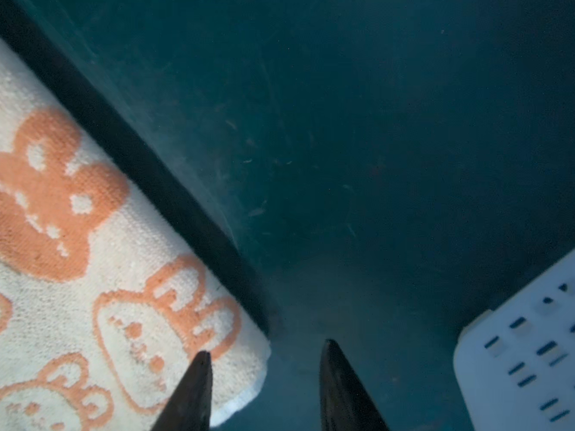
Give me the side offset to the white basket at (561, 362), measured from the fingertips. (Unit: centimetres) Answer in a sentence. The left/right gap between the gripper fingers and the white basket measures 9.3 centimeters right.
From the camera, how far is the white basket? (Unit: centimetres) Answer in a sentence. From the lens, the white basket is about 8.7 centimeters away.
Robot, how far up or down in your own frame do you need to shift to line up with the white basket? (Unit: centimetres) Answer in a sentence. In tool coordinates, the vertical delta from the gripper's pointing axis to the white basket is 0.8 centimeters up.
